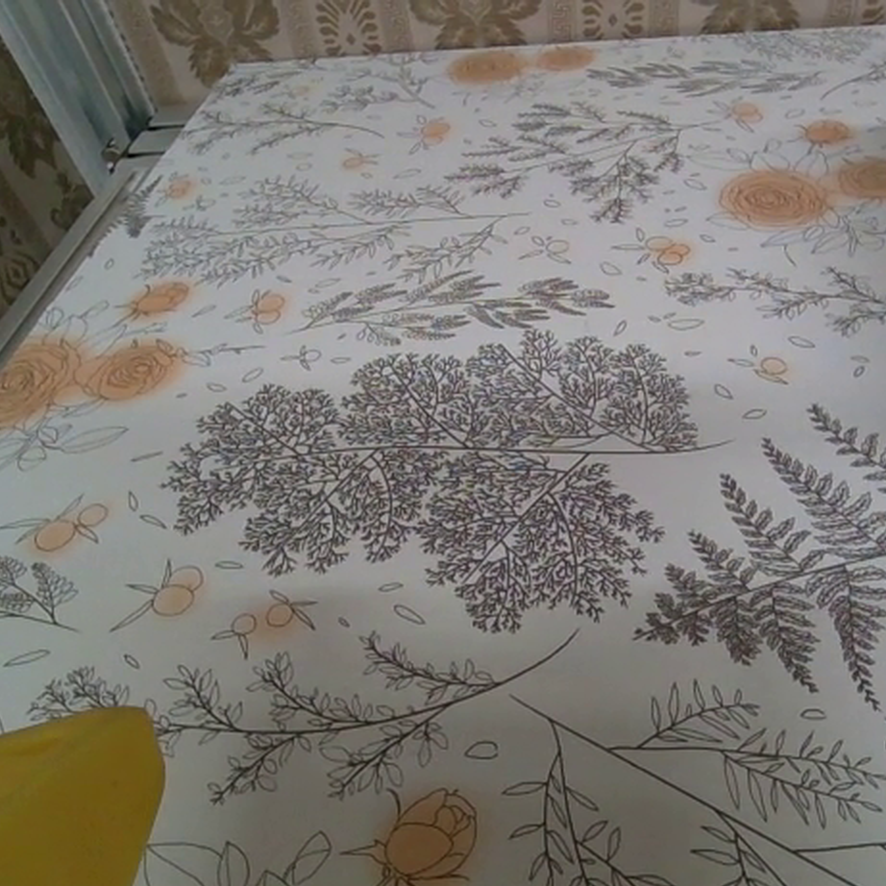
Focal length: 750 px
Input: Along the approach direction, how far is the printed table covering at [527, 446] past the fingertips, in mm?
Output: I'd say 128 mm.
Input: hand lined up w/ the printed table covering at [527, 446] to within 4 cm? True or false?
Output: true
